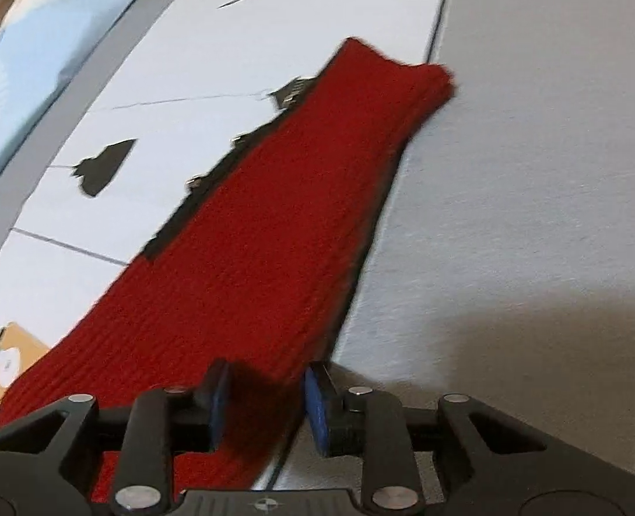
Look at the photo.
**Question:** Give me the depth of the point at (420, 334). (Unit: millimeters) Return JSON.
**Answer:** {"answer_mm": 165}

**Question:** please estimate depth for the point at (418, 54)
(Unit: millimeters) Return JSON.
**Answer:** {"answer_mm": 240}

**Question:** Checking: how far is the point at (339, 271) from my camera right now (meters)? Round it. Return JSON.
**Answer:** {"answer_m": 0.17}

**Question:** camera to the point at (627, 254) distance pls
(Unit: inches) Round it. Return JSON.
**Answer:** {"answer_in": 6}

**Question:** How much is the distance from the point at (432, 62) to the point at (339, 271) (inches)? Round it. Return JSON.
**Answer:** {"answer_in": 6}

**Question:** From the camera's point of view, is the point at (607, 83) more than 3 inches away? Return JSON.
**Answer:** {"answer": true}

